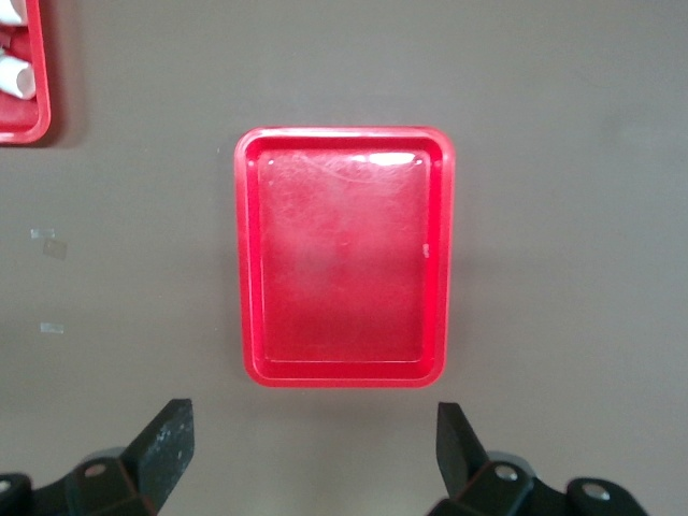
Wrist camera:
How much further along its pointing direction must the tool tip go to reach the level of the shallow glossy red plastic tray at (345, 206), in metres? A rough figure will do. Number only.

0.39

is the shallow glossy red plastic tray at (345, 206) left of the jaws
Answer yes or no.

No.

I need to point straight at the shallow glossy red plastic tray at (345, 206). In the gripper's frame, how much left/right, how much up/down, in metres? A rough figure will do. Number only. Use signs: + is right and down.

0.01, -0.08

